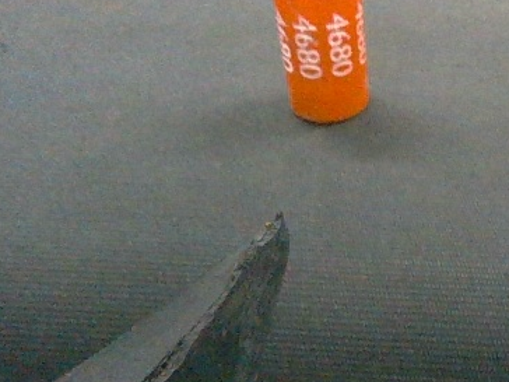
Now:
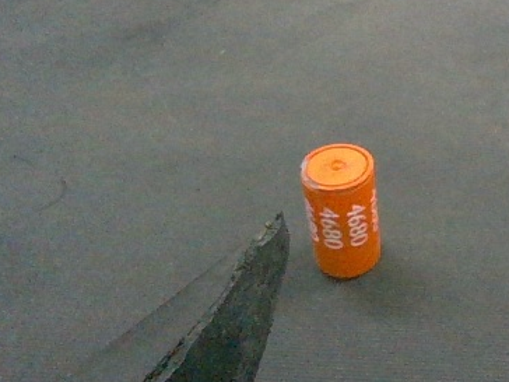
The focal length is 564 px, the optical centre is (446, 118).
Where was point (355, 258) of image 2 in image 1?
[338, 95]
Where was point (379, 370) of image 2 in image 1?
[364, 202]
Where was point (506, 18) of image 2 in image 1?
out of view
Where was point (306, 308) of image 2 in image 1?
[278, 147]
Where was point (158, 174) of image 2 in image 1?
[115, 38]
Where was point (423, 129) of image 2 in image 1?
[420, 7]
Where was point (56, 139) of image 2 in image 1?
[2, 12]
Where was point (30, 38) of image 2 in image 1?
out of view
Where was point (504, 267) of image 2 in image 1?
out of view
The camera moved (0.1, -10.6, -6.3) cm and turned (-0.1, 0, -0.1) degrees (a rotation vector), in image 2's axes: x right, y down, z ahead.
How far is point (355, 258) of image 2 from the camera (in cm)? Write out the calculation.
Same point in image 1: (338, 95)
Lens distortion: small
With the camera's turn undone = (338, 95) rotated by (0.1, 0, 0.1) degrees = (338, 94)
Disparity in y = 94 − 258 = -164 px
Pixels from centre = 94 − 118 = -24 px
Depth = (focal length × move down − pixels from centre × move ahead) ÷ disparity = (564 × (-10.6) − (-24) × (-6.3)) ÷ (-164) = (-5978.4 − 151.2) ÷ (-164) = -6129.6 ÷ (-164) = 37.4 cm
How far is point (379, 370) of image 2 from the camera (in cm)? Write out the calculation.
Same point in image 1: (364, 202)
Lens distortion: small
With the camera's turn undone = (364, 202) rotated by (0.1, 0, 0.1) degrees = (364, 201)
Disparity in y = 201 − 370 = -169 px
Pixels from centre = 201 − 118 = 83 px
Depth = (focal length × move down − pixels from centre × move ahead) ÷ disparity = (564 × (-10.6) − 83 × (-6.3)) ÷ (-169) = (-5978.4 − (-522.9)) ÷ (-169) = -5455.5 ÷ (-169) = 32.3 cm
